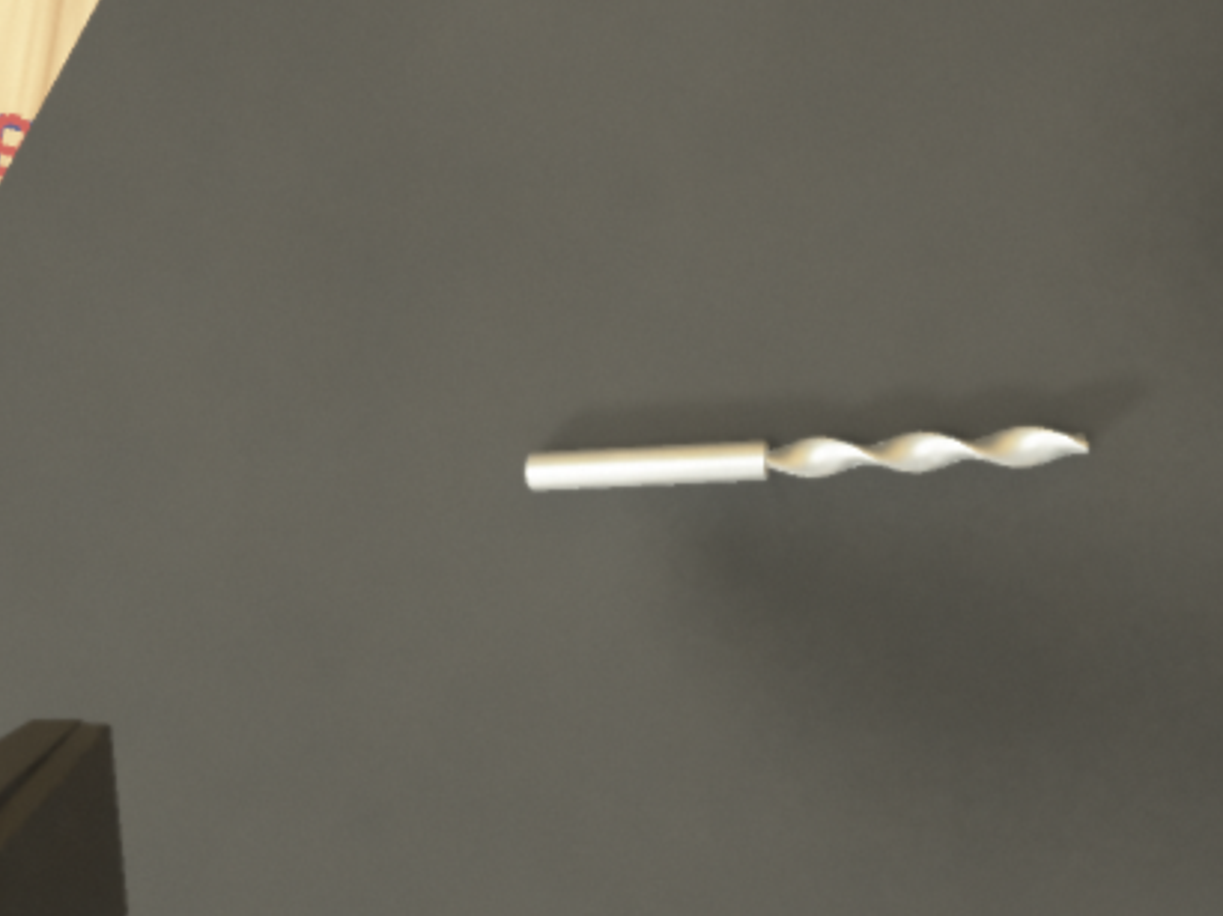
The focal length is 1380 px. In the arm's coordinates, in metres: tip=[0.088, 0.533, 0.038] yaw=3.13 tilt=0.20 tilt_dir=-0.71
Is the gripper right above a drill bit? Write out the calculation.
Drill bit: pixel (788, 458)
Where the gripper would land: (850, 542)
Gap right in the picture ≈ -0.009 m
Gap up in the picture ≈ 0.013 m
Picture right, in the arm's axes = (cos(yaw), sin(yaw)) = (cos(3.13), sin(3.13)) = (-1.000, 0.012)
Picture up, in the arm's axes = (-sin(yaw), cos(yaw)) = (-0.012, -1.000)
Move = gap right × picture right + gap up × picture up = -0.009 × (-1.000, 0.012) + 0.013 × (-0.012, -1.000) = (0.009, -0.013) m
Goal = tip + move = (0.088, 0.533) + (0.009, -0.013) = (0.097, 0.520) m
Distance to move = √(0.009² + (-0.013)²) = 0.016 m
Lined up (within 0.02 m)? 0.016 < 0.02, so yes
